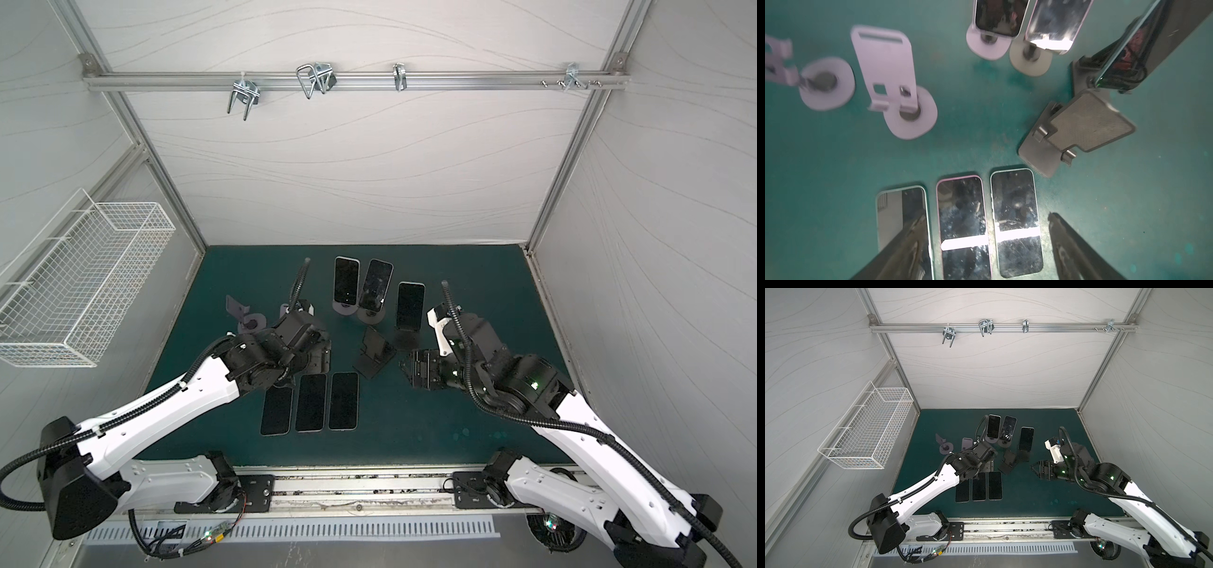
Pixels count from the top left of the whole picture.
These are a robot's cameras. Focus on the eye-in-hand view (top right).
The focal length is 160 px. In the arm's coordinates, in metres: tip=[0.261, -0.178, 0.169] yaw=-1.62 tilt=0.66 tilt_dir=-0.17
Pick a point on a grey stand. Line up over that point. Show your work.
Grey stand: pixel (1029, 62)
Spot straight below the gripper: (974, 188)
Gap right in the image ≈ 0.104 m
Gap up in the image ≈ 0.215 m
Image right, in the arm's axes = (cos(yaw), sin(yaw)) = (cos(-1.62), sin(-1.62)) = (-0.049, -0.999)
Image up, in the arm's axes = (-sin(yaw), cos(yaw)) = (0.999, -0.049)
Move = gap right × image right + gap up × image up = 0.104 × (-0.049, -0.999) + 0.215 × (0.999, -0.049) = (0.210, -0.114) m
Goal = tip + move = (0.261, -0.178) + (0.210, -0.114) = (0.471, -0.292) m
Length of the move = √(0.210² + (-0.114)²) = 0.239 m
Lined up before the move (within 0.02 m)? 0.239 ≥ 0.02, so no
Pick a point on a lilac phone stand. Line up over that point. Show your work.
Lilac phone stand: pixel (983, 46)
Spot straight below the gripper: (974, 188)
Gap right in the image ≈ 0.015 m
Gap up in the image ≈ 0.241 m
Image right, in the arm's axes = (cos(yaw), sin(yaw)) = (cos(-1.62), sin(-1.62)) = (-0.049, -0.999)
Image up, in the arm's axes = (-sin(yaw), cos(yaw)) = (0.999, -0.049)
Move = gap right × image right + gap up × image up = 0.015 × (-0.049, -0.999) + 0.241 × (0.999, -0.049) = (0.240, -0.027) m
Goal = tip + move = (0.261, -0.178) + (0.240, -0.027) = (0.501, -0.205) m
Length of the move = √(0.240² + (-0.027)²) = 0.242 m
Lined up before the move (within 0.02 m)? 0.242 ≥ 0.02, so no
